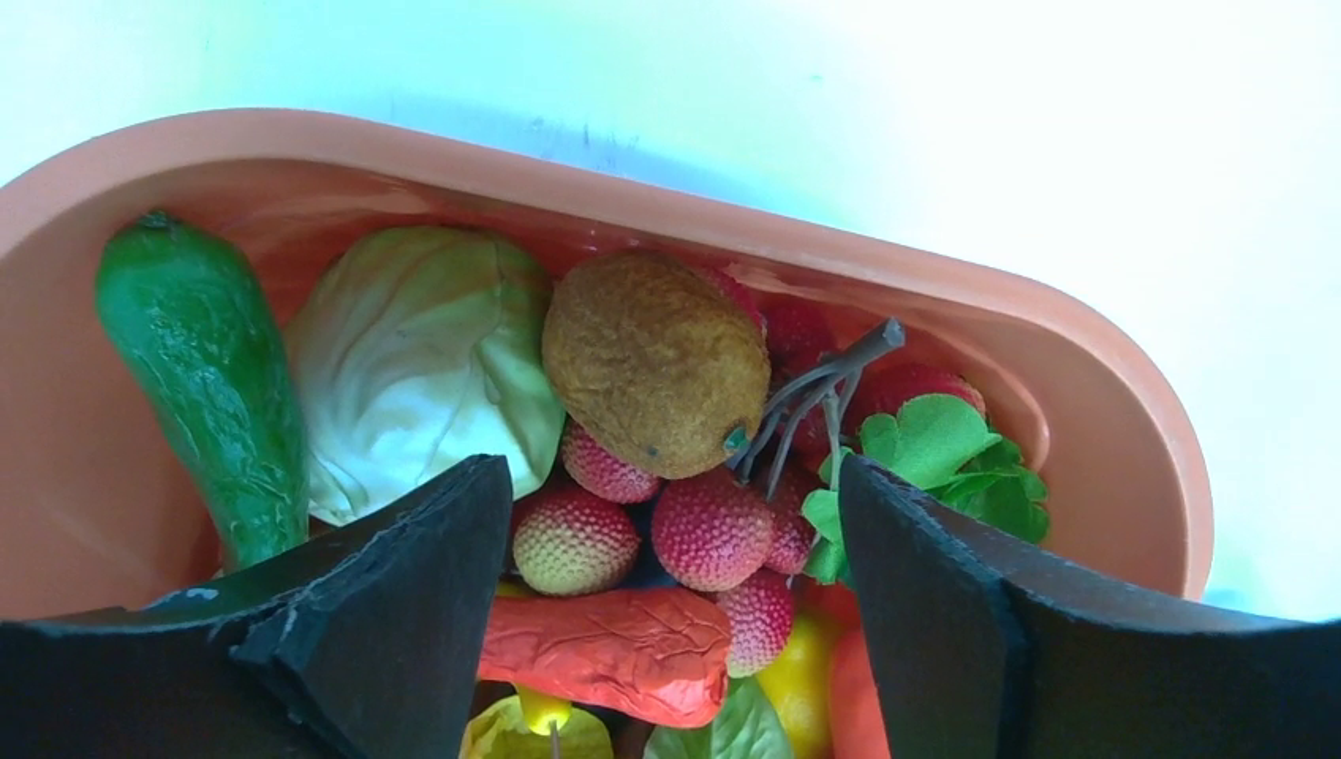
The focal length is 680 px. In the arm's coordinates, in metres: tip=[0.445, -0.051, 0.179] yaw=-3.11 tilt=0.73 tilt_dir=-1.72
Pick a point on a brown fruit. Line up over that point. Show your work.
Brown fruit: at (657, 364)
Spot straight below the gripper: (660, 452)
Gap right in the image ≈ -0.001 m
Gap up in the image ≈ 0.021 m
Image right, in the arm's axes = (cos(yaw), sin(yaw)) = (cos(-3.11), sin(-3.11)) = (-1.000, -0.032)
Image up, in the arm's axes = (-sin(yaw), cos(yaw)) = (0.032, -1.000)
Move = gap right * image right + gap up * image up = -0.001 * (-1.000, -0.032) + 0.021 * (0.032, -1.000) = (0.002, -0.021) m
New position = tip + move = (0.445, -0.051) + (0.002, -0.021) = (0.447, -0.072) m
Length of the move = sqrt(0.002^2 + (-0.021)^2) = 0.021 m
Lined up already (within 0.02 m)? 0.021 >= 0.02, so no
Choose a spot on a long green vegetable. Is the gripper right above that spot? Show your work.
Long green vegetable: at (206, 380)
Spot straight below the gripper: (660, 452)
Gap right in the image ≈ -0.091 m
Gap up in the image ≈ 0.021 m
Image right, in the arm's axes = (cos(yaw), sin(yaw)) = (cos(-3.11), sin(-3.11)) = (-1.000, -0.032)
Image up, in the arm's axes = (-sin(yaw), cos(yaw)) = (0.032, -1.000)
Move = gap right * image right + gap up * image up = -0.091 * (-1.000, -0.032) + 0.021 * (0.032, -1.000) = (0.092, -0.018) m
New position = tip + move = (0.445, -0.051) + (0.092, -0.018) = (0.537, -0.069) m
Length of the move = sqrt(0.092^2 + (-0.018)^2) = 0.094 m
Lined up (within 0.02 m)? 0.094 >= 0.02, so no
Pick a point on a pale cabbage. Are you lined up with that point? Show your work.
Pale cabbage: at (419, 372)
Spot straight below the gripper: (660, 452)
Gap right in the image ≈ -0.059 m
Gap up in the image ≈ 0.017 m
Image right, in the arm's axes = (cos(yaw), sin(yaw)) = (cos(-3.11), sin(-3.11)) = (-1.000, -0.032)
Image up, in the arm's axes = (-sin(yaw), cos(yaw)) = (0.032, -1.000)
Move = gap right * image right + gap up * image up = -0.059 * (-1.000, -0.032) + 0.017 * (0.032, -1.000) = (0.060, -0.015) m
New position = tip + move = (0.445, -0.051) + (0.060, -0.015) = (0.505, -0.066) m
Length of the move = sqrt(0.060^2 + (-0.015)^2) = 0.062 m
Lined up (within 0.02 m)? 0.062 >= 0.02, so no
